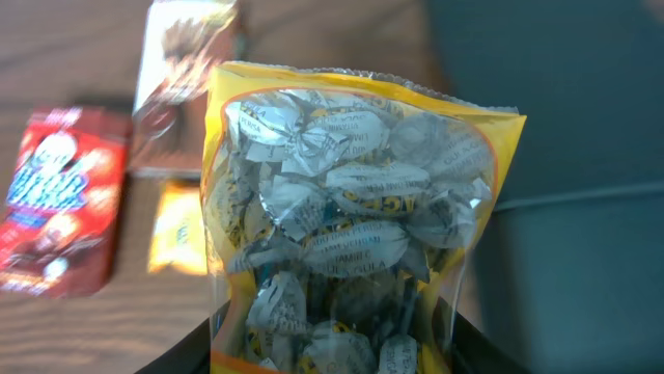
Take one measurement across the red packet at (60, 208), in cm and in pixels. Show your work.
True size: about 14.0 cm
Edges: (47, 295), (75, 108)
Apparent size = sqrt((75 - 47)^2 + (295 - 108)^2) = 189 px
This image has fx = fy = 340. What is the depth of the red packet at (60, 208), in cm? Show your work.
Distance from the camera = focal length * true size / apparent size = 340 * 14.0 / 189 = 25.2 cm
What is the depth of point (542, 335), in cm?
26.1
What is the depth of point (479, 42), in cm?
28.6
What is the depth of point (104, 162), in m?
0.26
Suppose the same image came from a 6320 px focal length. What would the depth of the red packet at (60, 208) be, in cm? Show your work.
Distance from the camera = focal length * true size / apparent size = 6320 * 14.0 / 189 = 468.1 cm
